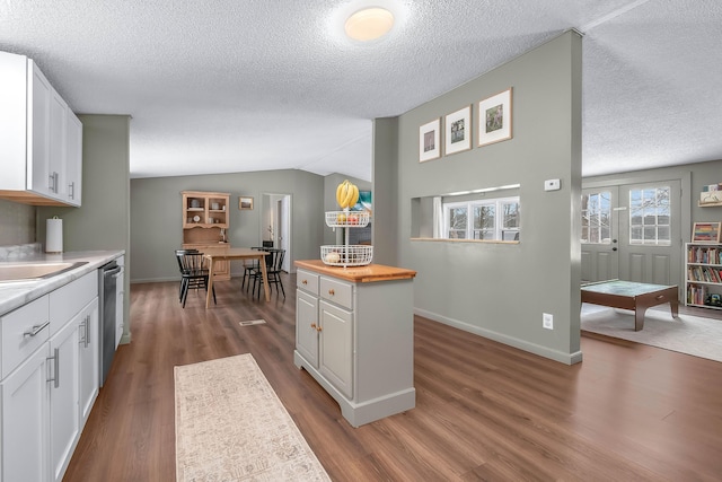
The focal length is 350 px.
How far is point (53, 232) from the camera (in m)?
3.006
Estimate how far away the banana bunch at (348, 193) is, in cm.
219.9
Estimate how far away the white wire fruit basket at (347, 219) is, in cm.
216.2
